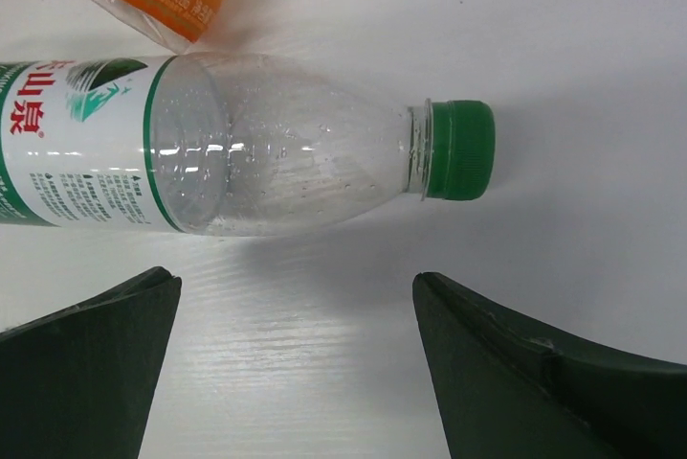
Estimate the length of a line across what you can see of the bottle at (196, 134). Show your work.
Physical size ~ 6.1 cm
Edges: (196, 54), (196, 234)
Apparent size = 234 - 54 = 180 px
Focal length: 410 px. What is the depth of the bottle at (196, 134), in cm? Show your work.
Distance from the camera = focal length * physical size / apparent size = 410 * 6.1 / 180 = 13.9 cm
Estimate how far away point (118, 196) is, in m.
0.131
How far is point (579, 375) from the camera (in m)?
0.062
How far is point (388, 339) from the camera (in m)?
0.179
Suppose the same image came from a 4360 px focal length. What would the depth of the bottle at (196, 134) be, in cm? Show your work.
Distance from the camera = focal length * physical size / apparent size = 4360 * 6.1 / 180 = 147.8 cm
